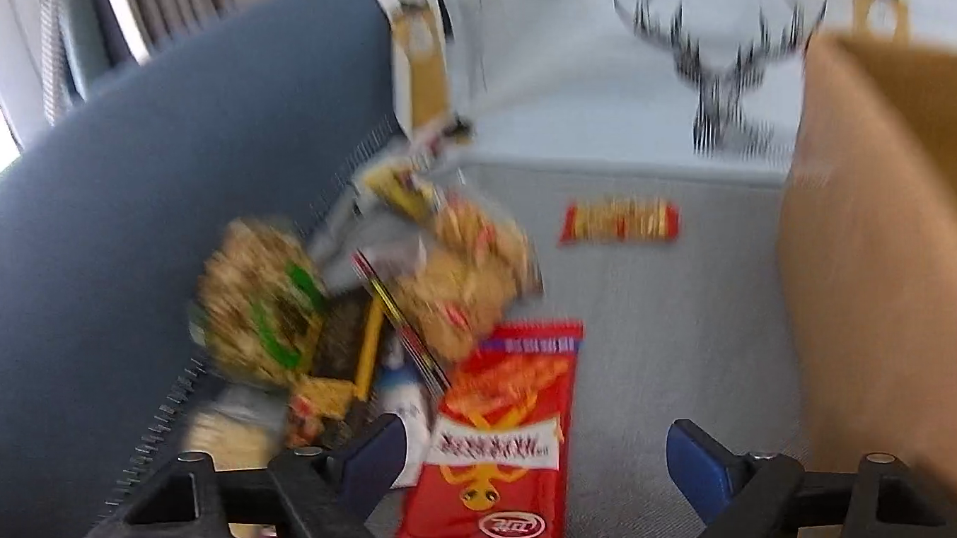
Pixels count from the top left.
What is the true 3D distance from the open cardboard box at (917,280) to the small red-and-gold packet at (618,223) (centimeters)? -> ~19.8cm.
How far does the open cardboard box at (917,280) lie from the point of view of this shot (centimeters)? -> ~11.1cm.
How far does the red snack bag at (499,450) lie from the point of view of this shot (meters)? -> ~0.194m.
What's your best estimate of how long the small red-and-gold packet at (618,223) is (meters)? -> ~0.067m.
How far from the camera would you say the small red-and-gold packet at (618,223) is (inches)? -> ~11.8in.
